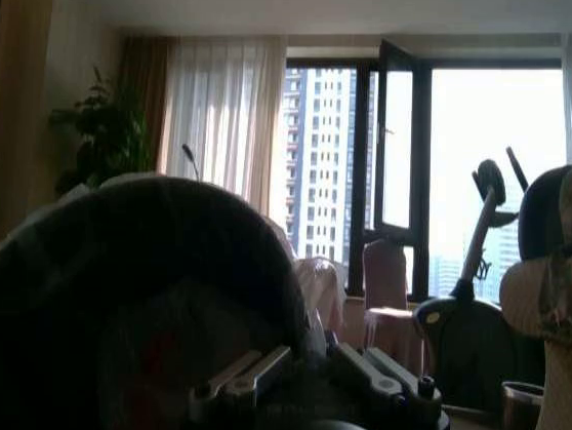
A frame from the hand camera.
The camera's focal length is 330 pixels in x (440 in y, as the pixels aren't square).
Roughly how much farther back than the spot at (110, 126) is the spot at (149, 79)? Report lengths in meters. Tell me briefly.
Roughly 0.87 m.
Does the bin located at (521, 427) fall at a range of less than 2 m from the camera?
Yep
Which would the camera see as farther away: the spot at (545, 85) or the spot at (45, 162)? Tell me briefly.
The more distant is the spot at (545, 85).
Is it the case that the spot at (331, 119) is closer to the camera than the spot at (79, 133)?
Nope
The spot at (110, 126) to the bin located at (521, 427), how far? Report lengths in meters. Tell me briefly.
About 2.98 m.
